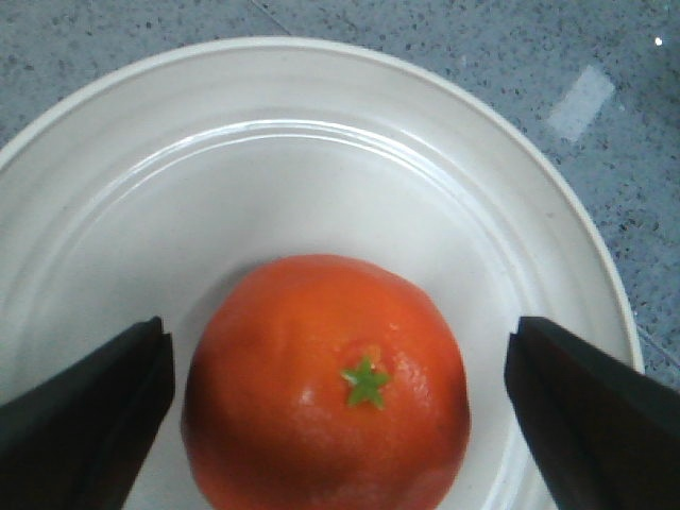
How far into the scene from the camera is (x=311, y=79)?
0.167 m

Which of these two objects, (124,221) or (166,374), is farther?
(124,221)

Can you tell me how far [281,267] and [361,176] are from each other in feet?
0.209

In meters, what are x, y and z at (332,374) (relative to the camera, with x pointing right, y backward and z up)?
(-0.002, -0.105, -0.029)

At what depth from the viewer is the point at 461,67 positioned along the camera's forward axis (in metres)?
0.207

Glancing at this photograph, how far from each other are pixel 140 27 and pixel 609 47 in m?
0.191

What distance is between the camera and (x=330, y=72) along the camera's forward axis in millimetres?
166

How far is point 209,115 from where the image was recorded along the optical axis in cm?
16.3

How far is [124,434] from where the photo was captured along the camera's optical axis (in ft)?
0.285

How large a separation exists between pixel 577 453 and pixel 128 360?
0.245 ft

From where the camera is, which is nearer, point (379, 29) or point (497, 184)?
point (497, 184)

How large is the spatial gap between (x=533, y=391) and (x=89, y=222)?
12.9cm

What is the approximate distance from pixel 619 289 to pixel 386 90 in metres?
0.097

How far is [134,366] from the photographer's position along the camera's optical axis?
91 millimetres

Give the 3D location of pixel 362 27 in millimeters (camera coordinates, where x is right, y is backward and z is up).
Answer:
(9, -203, 79)

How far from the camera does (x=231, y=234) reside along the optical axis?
0.169 meters

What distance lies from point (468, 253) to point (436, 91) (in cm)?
5.6

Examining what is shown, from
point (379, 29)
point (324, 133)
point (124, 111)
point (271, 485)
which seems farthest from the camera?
point (379, 29)

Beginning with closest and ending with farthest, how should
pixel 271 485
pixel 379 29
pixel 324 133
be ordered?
pixel 271 485, pixel 324 133, pixel 379 29

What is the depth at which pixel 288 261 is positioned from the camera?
12.9cm

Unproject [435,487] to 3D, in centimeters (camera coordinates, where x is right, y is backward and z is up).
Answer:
(1.9, -10.8, -5.3)

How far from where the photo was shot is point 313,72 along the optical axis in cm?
16.6

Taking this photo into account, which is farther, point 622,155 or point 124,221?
point 622,155
